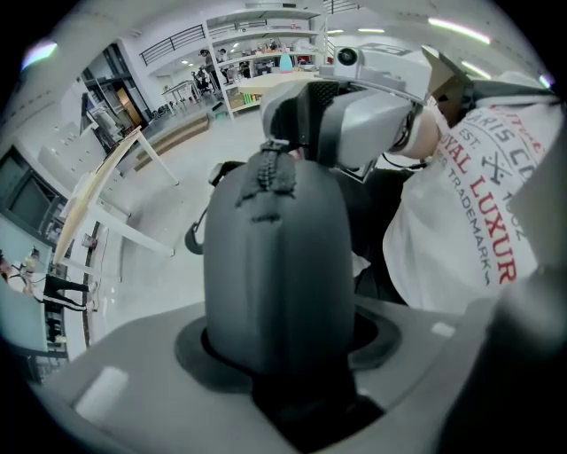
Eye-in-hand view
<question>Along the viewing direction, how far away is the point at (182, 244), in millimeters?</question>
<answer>~747 millimeters</answer>
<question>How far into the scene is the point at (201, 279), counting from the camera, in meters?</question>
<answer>~0.635 meters</answer>
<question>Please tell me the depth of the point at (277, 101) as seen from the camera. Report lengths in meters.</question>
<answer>~0.084 meters</answer>
